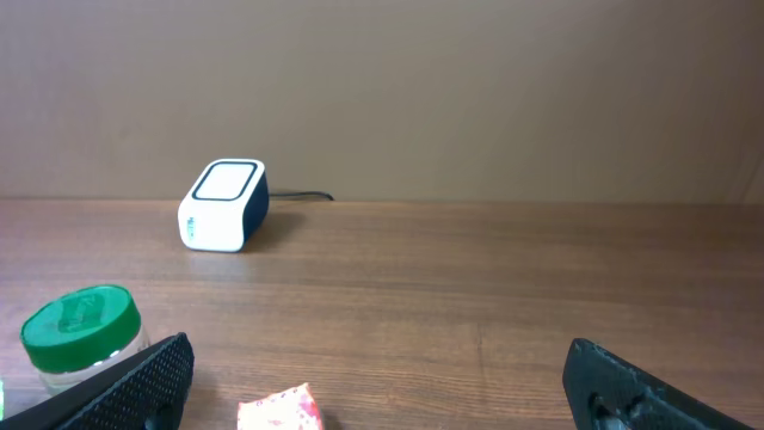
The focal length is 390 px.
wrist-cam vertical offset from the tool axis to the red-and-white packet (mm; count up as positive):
-154
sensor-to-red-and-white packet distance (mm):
255
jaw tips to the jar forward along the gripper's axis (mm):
123
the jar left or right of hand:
left
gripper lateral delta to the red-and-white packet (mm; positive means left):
63
